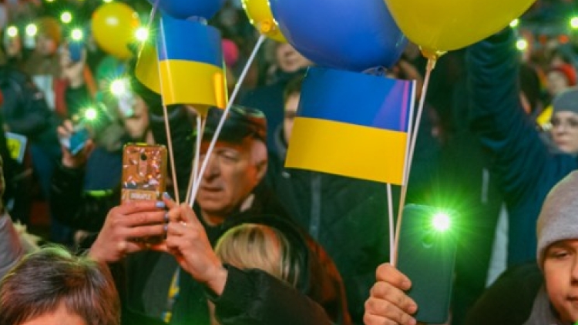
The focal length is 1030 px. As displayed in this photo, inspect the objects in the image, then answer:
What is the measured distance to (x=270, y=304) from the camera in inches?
106

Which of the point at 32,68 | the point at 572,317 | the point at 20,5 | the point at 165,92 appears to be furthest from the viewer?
the point at 20,5

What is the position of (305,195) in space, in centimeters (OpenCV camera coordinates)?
(8, 16, 491)

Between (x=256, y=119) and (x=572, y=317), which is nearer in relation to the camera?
(x=572, y=317)

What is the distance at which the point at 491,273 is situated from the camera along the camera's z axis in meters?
5.57

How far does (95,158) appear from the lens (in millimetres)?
6100

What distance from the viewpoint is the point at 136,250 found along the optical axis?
2899mm

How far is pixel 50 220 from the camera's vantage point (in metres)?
7.58

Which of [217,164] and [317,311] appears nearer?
[317,311]

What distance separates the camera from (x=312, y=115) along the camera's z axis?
2.84 m

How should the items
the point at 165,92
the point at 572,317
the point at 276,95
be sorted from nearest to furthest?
1. the point at 572,317
2. the point at 165,92
3. the point at 276,95

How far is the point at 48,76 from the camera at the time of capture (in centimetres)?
1052

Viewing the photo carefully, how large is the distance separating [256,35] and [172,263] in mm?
8271

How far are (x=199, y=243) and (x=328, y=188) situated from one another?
84.2 inches

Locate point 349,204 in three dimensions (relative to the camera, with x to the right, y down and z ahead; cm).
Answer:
(28, 19, 481)

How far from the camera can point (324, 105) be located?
111 inches

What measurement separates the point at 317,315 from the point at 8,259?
1086mm

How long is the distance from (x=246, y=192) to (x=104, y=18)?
469cm

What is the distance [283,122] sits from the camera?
587 cm

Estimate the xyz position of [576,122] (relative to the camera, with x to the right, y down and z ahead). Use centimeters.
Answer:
(157, -22, 585)

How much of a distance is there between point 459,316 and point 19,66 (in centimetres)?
622

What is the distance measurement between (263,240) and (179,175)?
45.1 inches

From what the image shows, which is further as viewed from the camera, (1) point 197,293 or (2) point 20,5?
(2) point 20,5
